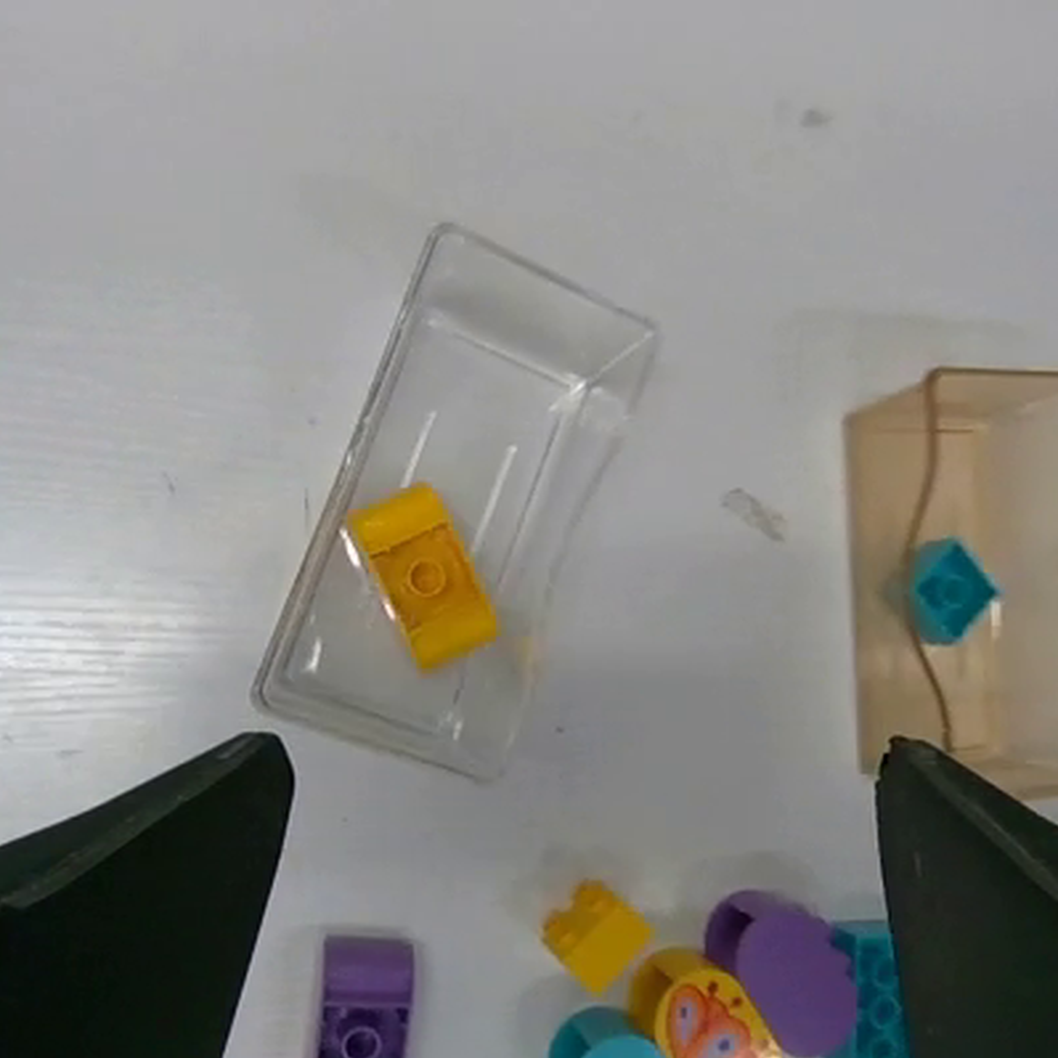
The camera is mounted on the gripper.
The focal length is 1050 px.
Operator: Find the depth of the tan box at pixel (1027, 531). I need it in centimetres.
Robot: 44.2 cm
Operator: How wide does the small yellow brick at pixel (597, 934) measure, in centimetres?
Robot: 3.2 cm
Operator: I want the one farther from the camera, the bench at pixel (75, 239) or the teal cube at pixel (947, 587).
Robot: The teal cube
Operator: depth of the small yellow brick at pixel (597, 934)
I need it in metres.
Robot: 0.371 m
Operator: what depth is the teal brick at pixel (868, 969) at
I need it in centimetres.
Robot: 41.7 cm
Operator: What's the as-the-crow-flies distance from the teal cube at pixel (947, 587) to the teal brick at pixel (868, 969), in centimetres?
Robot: 15.9 cm
